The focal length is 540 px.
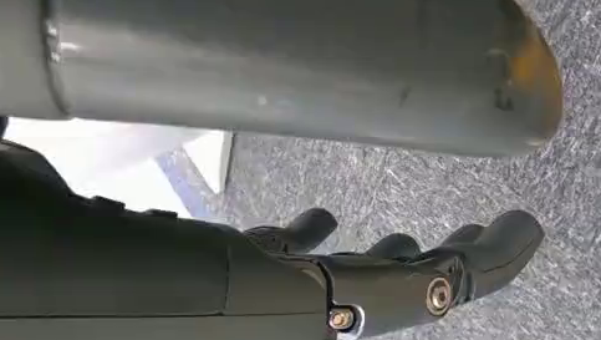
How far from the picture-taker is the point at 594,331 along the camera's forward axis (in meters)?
0.601

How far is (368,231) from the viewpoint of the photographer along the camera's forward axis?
94.5 cm

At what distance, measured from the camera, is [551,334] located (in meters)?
0.653

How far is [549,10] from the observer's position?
60.2cm

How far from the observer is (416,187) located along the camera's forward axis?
828mm

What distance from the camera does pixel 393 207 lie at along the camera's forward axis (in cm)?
88.0

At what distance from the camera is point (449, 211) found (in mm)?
777

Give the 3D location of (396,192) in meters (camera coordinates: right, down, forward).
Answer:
(0.159, 0.037, 0.871)

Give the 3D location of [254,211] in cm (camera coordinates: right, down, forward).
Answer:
(-10.2, 9.7, 129.8)

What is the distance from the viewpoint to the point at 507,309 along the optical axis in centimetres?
70.8

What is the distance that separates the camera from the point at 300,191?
111.5 centimetres
